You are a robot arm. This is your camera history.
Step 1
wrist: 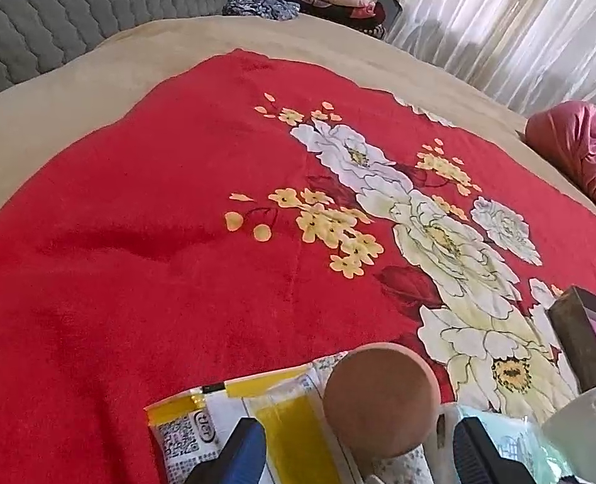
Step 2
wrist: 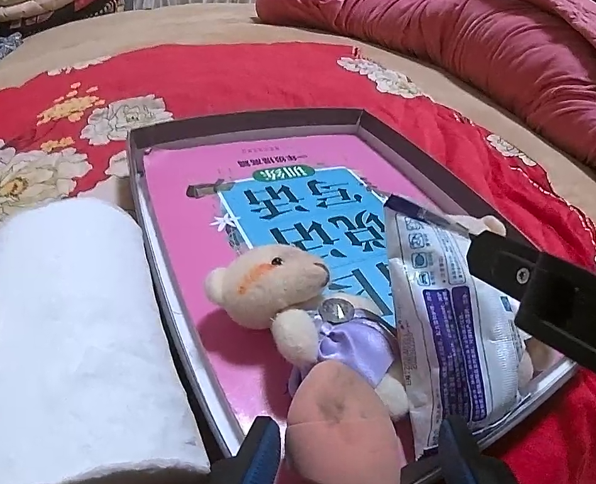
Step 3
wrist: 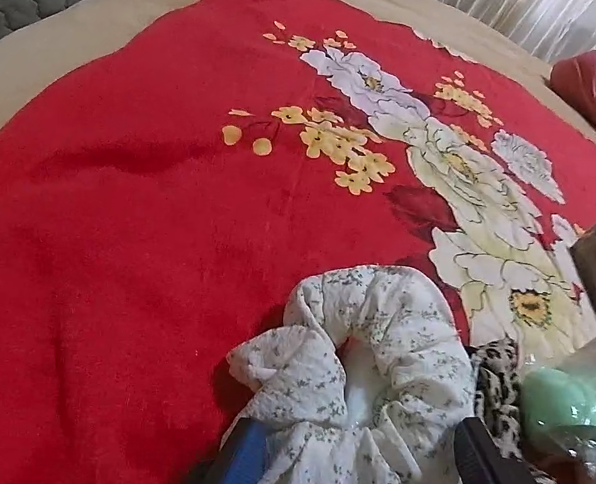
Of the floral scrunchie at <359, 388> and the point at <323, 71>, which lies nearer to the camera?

the floral scrunchie at <359, 388>

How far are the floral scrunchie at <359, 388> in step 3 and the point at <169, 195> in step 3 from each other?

~13.6 cm

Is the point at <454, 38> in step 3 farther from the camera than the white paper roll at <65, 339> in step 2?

yes

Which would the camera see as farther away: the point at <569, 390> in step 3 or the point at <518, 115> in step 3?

the point at <518, 115> in step 3

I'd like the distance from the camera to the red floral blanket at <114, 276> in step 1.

~19.5 cm

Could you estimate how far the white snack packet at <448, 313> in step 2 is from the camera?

~14.3 cm

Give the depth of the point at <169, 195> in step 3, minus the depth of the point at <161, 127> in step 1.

-12.9 cm

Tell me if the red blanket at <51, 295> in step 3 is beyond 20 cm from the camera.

no

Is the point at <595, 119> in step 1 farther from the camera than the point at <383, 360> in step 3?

yes

